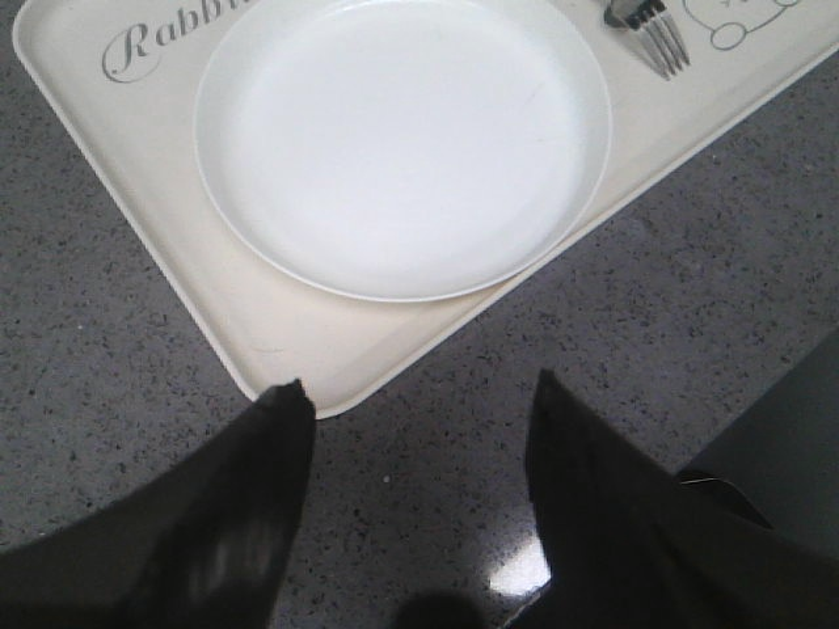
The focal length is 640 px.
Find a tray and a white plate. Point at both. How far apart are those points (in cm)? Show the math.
Tray: pixel (118, 66), depth ≈ 32.7 cm
White plate: pixel (400, 150), depth ≈ 30.5 cm
Gap across the image ≈ 15.0 cm
Depth gap = 32.7 - 30.5 = 2.2 cm
Total distance = sqrt(gap across the image^2 + depth gap^2) = sqrt(15.0^2 + 2.2^2) = 15.2 cm
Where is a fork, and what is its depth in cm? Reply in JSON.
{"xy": [669, 59], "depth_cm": 32.2}
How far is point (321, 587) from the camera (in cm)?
23.6
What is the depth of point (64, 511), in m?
0.247
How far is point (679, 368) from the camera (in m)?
0.269
